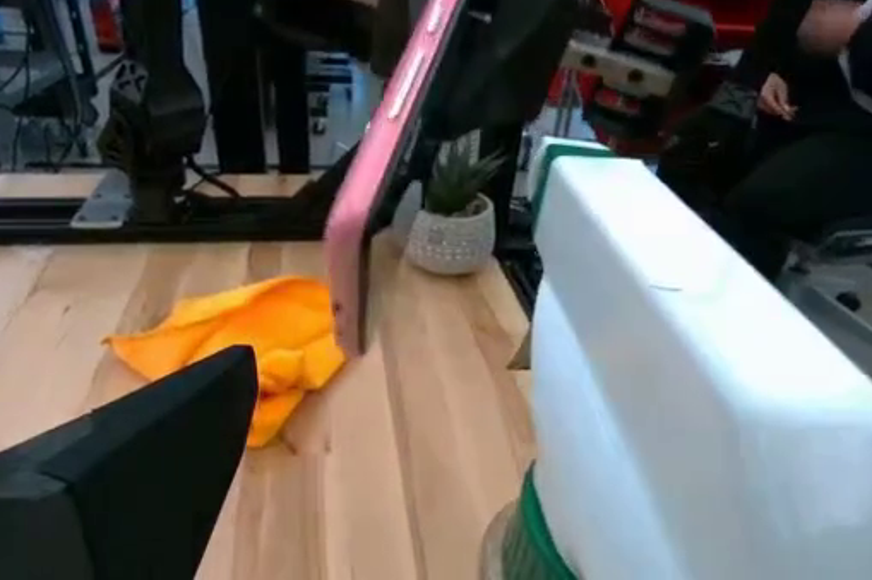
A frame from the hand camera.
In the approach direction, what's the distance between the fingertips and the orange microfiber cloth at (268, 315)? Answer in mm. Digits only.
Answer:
292
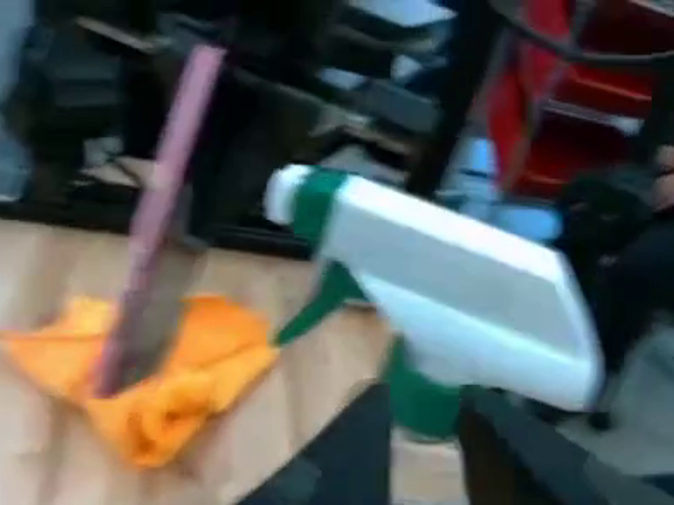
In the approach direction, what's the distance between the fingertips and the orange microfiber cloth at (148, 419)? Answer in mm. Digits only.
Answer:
214
